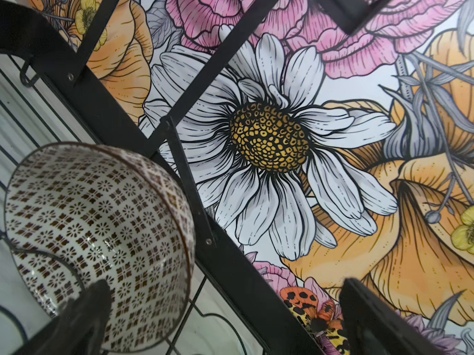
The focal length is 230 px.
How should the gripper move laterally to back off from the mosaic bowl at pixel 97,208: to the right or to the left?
right

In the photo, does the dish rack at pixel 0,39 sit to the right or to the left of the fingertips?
left

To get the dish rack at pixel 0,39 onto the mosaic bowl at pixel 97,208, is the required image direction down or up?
down

